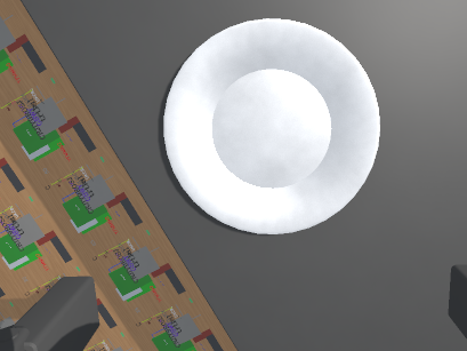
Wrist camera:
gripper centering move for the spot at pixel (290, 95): Right 2.3 cm / up 4.5 cm
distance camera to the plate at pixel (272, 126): 41.3 cm
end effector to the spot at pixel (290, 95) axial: 30.1 cm
